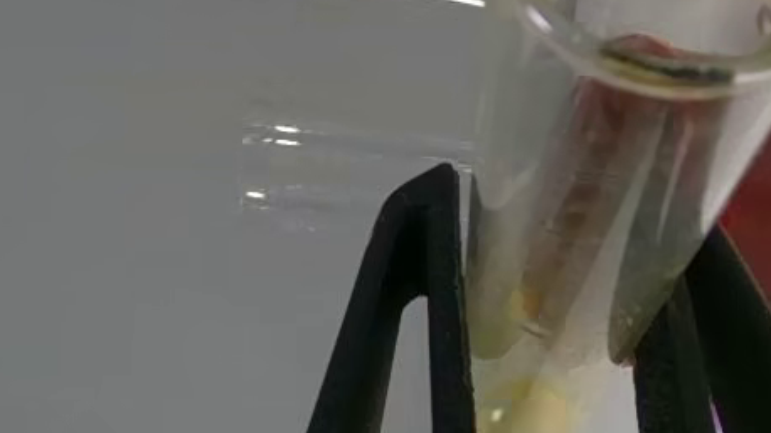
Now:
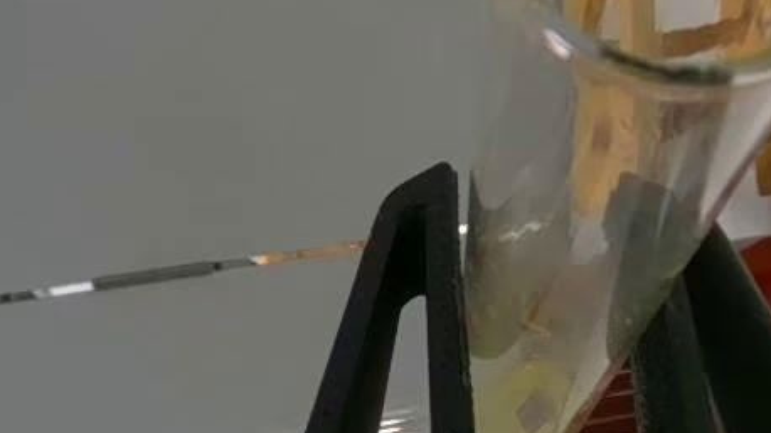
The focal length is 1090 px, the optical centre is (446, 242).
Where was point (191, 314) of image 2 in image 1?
out of view
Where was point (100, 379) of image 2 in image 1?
[35, 16]
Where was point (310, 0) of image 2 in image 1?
out of view
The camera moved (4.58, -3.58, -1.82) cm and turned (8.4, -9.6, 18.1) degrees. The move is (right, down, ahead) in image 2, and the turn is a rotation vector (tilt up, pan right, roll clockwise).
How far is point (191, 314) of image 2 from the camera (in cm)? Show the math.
Same point in image 1: out of view, so can't triangulate
Depth ≈ 41.9 cm
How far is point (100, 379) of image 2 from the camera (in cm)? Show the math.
Same point in image 1: (35, 16)
Lens distortion: small
With the camera's turn undone = (35, 16) rotated by (-8.4, 9.6, -18.1) degrees = (212, 286)
Disparity in x = 212 - 100 = 112 px
Pixels from centre = 212 - 446 = -234 px
Depth = (focal length × move right - pixels from centre × move ahead) / disparity = (1090 × 4.58 - (-234) × (-1.82)) / 112 = (4992.2 - 425.88) / 112 = 4566.32 / 112 = 40.8 cm
